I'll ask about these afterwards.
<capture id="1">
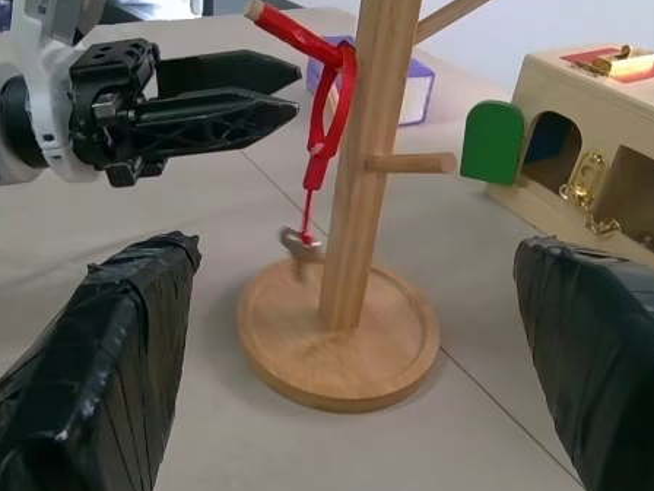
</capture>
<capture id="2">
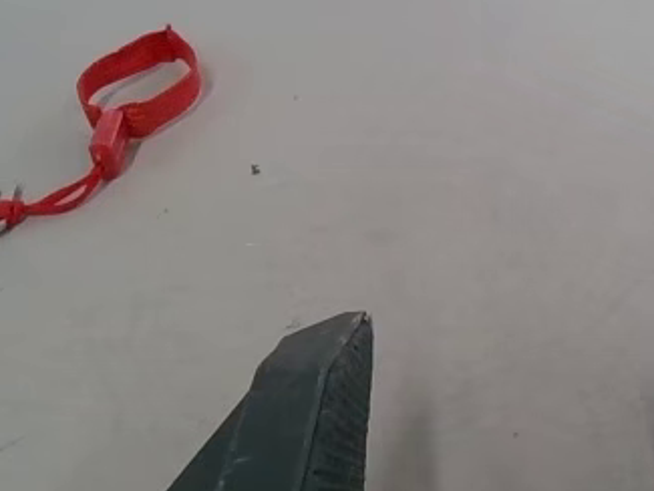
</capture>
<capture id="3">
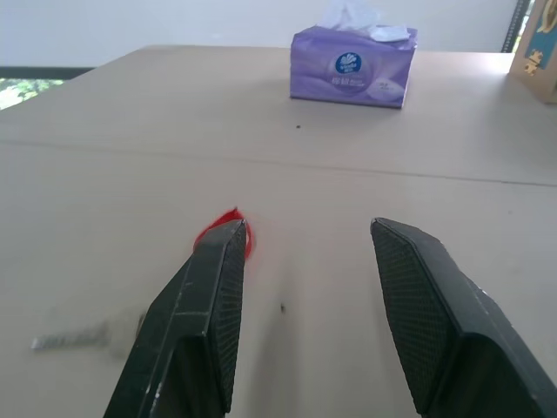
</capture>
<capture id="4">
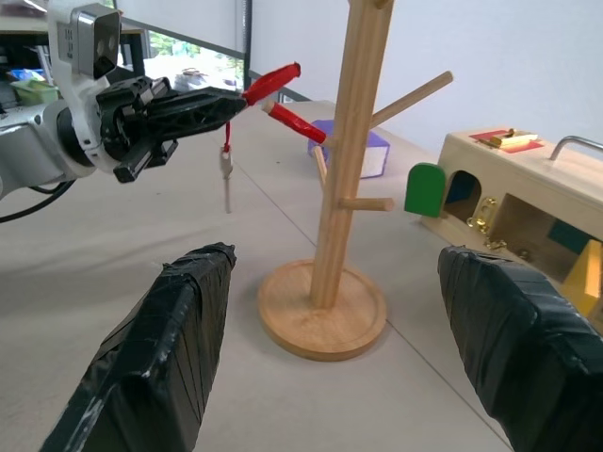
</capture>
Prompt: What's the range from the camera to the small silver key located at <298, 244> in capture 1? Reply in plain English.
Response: The depth is 39.1 centimetres.

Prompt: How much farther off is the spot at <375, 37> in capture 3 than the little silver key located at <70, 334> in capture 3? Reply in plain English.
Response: The spot at <375, 37> in capture 3 is 20.2 centimetres farther back.

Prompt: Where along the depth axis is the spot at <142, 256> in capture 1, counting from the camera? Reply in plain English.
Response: Approximately 8.7 centimetres.

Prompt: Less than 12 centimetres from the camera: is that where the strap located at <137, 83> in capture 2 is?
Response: No

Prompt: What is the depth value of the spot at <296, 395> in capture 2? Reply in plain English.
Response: It's about 8.5 centimetres away.

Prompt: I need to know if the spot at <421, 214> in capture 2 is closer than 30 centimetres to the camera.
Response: Yes

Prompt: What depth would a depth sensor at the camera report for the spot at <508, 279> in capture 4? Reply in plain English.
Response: 7.2 centimetres from the camera.

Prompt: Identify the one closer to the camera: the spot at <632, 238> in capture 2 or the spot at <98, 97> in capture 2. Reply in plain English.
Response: Should be the spot at <632, 238> in capture 2.

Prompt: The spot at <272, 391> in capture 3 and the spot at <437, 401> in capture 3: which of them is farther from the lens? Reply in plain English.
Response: The spot at <272, 391> in capture 3 is the more distant one.

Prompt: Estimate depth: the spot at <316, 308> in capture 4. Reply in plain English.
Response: Estimated at 35.4 centimetres.

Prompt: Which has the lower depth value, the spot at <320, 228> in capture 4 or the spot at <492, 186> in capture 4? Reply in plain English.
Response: The spot at <320, 228> in capture 4, by the look of it.

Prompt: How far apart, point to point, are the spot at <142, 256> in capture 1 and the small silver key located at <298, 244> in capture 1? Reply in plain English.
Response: That's roughly 30.5 centimetres.

